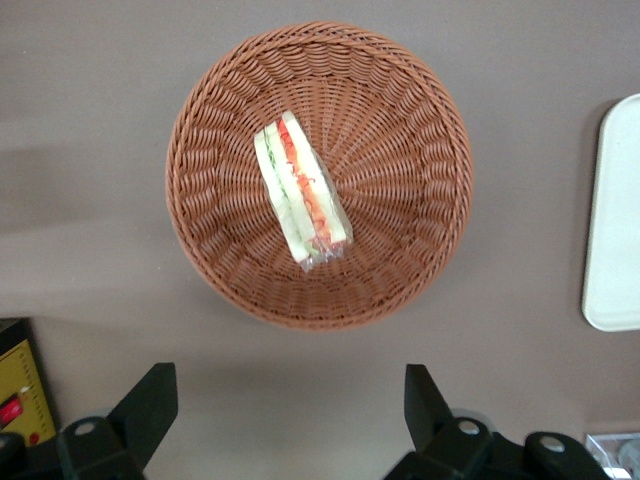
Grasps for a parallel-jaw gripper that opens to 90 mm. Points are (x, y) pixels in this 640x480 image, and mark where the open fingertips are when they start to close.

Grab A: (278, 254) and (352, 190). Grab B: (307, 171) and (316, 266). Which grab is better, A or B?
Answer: A

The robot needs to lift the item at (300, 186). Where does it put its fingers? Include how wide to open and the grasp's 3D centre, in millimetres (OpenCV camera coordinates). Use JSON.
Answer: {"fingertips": [[266, 215], [350, 205]], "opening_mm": 72, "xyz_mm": [-12, -29, 329]}

